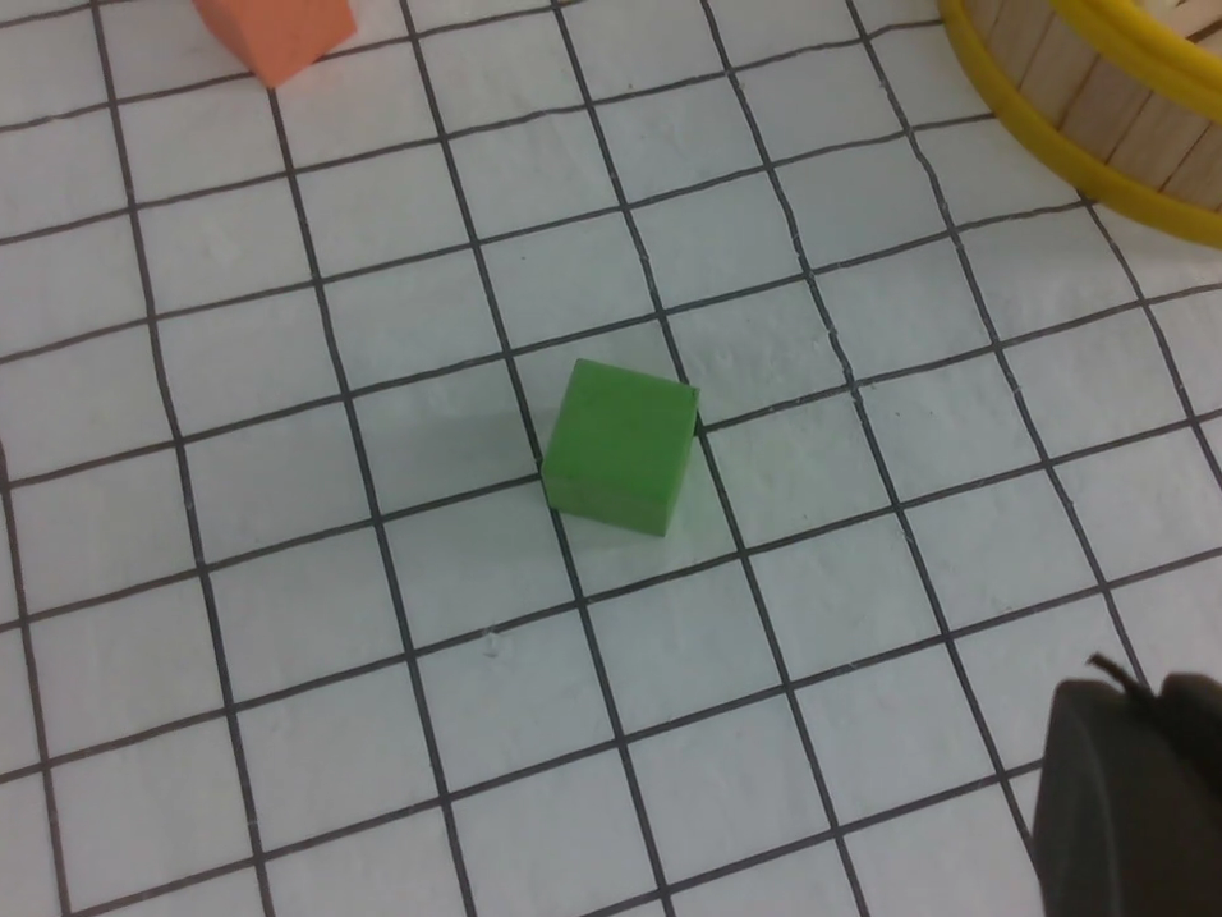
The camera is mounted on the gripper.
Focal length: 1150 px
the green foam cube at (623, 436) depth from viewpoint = 30.4 cm
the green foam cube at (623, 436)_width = 3.6 cm
